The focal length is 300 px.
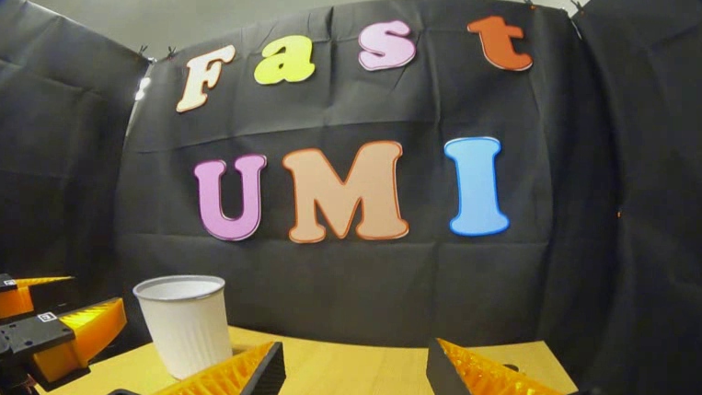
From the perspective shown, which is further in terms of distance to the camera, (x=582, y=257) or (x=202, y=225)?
(x=202, y=225)

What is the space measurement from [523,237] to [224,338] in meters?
0.76

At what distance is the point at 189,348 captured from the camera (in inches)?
18.56

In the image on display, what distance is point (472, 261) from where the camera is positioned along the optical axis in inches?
27.33

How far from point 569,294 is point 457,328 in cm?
33.6

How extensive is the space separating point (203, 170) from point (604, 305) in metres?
1.33

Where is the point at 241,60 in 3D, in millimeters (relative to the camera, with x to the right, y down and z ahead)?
(-386, -578, 948)

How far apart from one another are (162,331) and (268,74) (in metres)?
0.89

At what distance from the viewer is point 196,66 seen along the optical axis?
1.01 meters

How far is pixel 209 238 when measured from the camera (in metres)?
0.87

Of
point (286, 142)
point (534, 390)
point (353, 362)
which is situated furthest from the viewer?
point (286, 142)

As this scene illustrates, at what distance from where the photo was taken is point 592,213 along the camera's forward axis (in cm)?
63.8

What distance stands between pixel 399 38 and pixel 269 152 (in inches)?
22.07

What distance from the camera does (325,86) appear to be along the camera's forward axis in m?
0.84

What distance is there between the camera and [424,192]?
0.74 meters

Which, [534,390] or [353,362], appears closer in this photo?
[534,390]

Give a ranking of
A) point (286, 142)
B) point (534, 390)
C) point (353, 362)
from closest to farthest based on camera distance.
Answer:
1. point (534, 390)
2. point (353, 362)
3. point (286, 142)

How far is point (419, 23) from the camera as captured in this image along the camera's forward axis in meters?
0.81

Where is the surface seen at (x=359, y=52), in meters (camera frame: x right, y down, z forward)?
(0.025, -0.511, 0.836)

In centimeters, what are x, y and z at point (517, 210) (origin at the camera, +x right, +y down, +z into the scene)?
(41.9, 2.2, 68.4)

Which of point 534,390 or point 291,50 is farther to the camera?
point 291,50

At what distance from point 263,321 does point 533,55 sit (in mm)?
1241

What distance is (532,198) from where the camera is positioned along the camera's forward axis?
679mm
